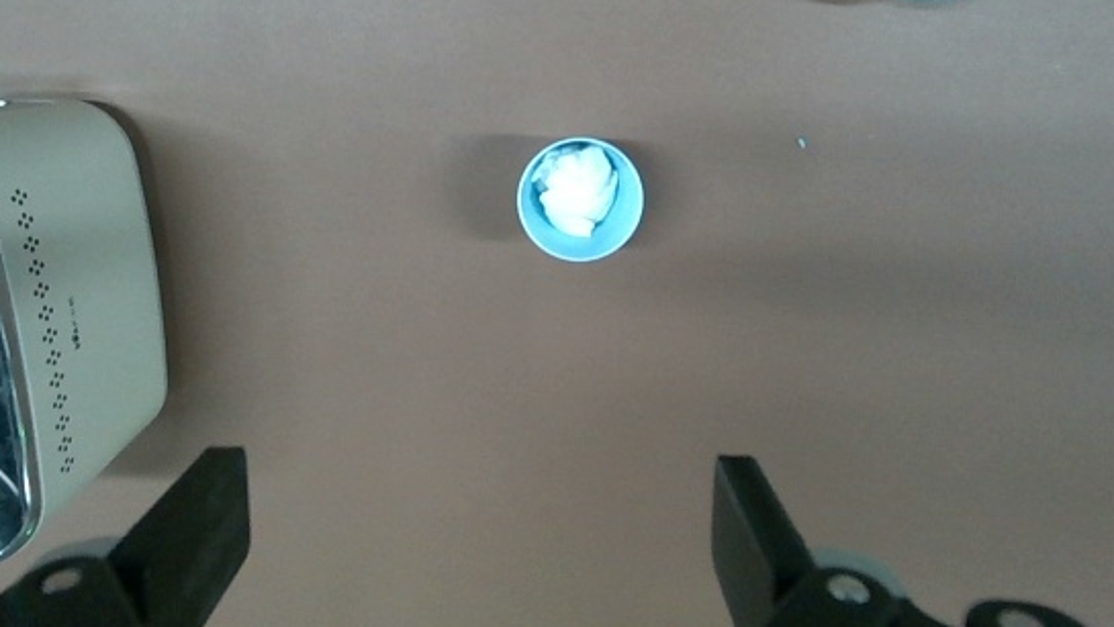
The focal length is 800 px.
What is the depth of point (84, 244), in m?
0.479
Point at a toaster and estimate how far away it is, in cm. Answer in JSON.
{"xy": [19, 354], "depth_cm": 42.0}
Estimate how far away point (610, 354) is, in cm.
58.8
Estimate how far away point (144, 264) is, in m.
0.549
